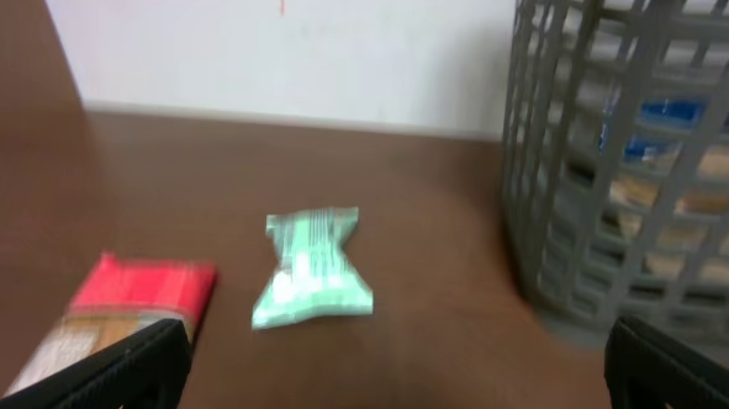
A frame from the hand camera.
The spot at (x=439, y=173) lies at roughly 0.522 m from the camera.
The spot at (x=328, y=239) is at a depth of 0.329 m.
Depth-wise, of the spot at (x=639, y=286) and the spot at (x=49, y=132), the nearer is the spot at (x=639, y=286).
Between the spot at (x=444, y=93) and the spot at (x=639, y=286), the distance is 0.411 m.
The nearer to the camera, of the spot at (x=444, y=93) and the spot at (x=146, y=221), is the spot at (x=146, y=221).
Looking through the camera, the spot at (x=265, y=168) is about 0.525 m away.
